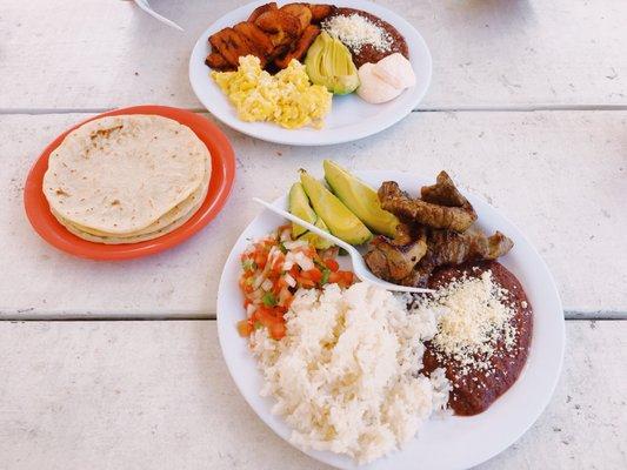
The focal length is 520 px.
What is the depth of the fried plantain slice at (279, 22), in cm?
53.4
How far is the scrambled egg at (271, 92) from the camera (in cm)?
48.4
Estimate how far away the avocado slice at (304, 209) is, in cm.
39.6
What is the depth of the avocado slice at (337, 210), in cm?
39.6
